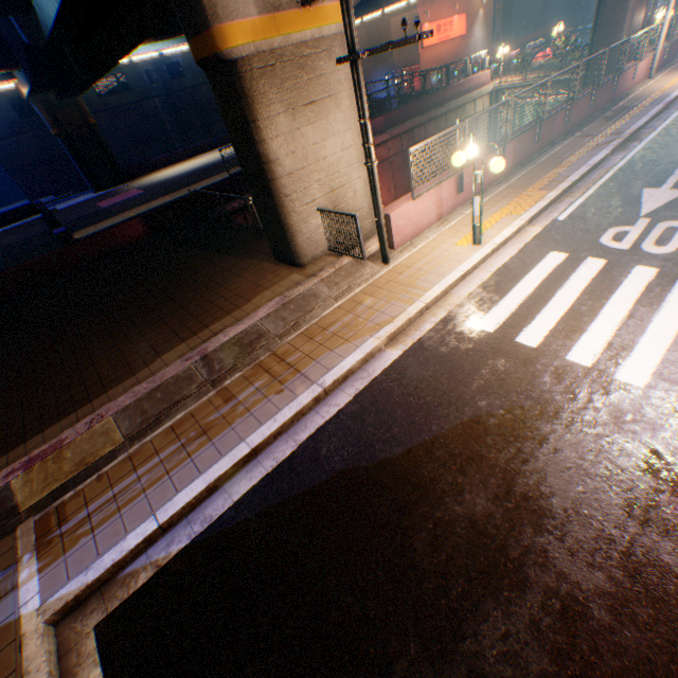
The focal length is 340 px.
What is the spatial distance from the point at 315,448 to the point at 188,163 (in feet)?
113

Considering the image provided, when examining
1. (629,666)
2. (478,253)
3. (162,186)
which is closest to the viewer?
(629,666)

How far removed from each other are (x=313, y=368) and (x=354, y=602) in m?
3.53

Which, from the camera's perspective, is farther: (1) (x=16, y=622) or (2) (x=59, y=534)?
(2) (x=59, y=534)

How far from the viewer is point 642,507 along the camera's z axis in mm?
3645

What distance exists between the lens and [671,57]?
18422 mm

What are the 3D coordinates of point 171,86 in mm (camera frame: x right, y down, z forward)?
(-20277, -30511, 40938)

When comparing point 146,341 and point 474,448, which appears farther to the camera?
point 146,341

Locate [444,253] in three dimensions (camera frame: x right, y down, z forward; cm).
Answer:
(259, -210, 834)

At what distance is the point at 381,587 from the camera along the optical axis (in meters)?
3.63

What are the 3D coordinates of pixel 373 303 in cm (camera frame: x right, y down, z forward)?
(75, -77, 739)

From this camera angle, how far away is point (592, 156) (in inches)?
432

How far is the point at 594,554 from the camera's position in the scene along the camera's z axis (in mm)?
3438

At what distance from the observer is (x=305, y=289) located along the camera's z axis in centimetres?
805

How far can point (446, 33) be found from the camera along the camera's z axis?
31.4 meters

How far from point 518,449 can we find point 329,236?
6.95m

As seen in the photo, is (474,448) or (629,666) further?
(474,448)

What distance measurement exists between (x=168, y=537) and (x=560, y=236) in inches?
388

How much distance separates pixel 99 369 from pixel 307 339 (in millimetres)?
4783

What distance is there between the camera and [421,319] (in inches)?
272

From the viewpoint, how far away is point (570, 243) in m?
7.83

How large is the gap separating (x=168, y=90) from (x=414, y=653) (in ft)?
180

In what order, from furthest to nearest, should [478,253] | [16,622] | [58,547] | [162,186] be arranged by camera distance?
[162,186], [478,253], [58,547], [16,622]
